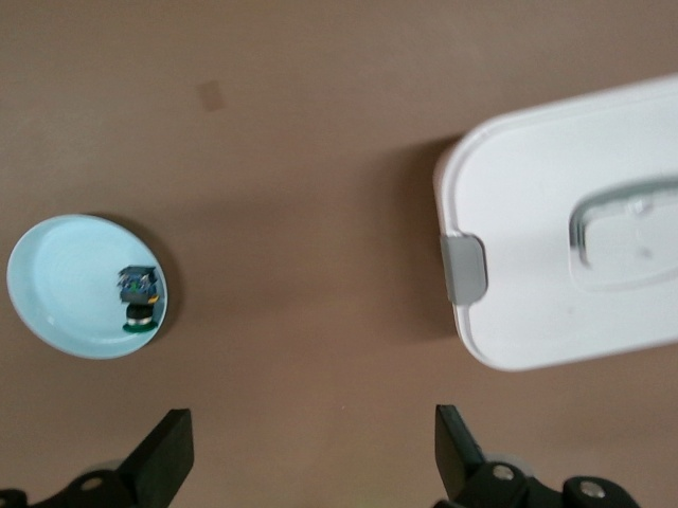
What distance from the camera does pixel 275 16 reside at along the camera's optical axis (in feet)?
1.410

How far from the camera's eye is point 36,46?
43.0 centimetres

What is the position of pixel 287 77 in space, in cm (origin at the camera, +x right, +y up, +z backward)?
(-6.0, 19.9, -44.8)

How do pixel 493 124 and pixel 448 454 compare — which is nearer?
pixel 448 454

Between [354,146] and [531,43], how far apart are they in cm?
22.2

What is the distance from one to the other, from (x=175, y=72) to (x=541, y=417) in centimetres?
66.2

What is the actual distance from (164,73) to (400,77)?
258mm

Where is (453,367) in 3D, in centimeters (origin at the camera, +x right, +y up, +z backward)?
(15.4, -15.1, -56.6)

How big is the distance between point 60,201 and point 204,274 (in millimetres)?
186

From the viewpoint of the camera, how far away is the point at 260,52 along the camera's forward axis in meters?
0.440

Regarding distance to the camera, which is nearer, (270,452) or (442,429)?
(442,429)

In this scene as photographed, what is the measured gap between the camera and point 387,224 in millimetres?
502

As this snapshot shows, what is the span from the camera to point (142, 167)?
47.1 centimetres

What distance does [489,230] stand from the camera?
349 millimetres

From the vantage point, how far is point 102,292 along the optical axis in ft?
1.674

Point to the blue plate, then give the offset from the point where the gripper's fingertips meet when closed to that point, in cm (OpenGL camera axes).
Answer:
[64, 286], offset (-33.6, 2.8, -34.1)

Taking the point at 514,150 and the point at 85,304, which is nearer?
the point at 514,150

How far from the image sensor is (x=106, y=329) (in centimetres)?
52.6
